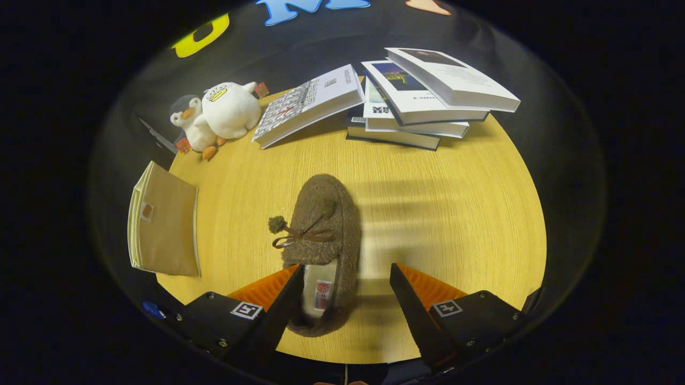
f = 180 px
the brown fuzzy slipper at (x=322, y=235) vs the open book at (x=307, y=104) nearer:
The brown fuzzy slipper
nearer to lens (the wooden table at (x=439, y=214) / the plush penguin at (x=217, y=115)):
The wooden table
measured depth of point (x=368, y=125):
255 millimetres
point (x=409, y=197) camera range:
253 millimetres
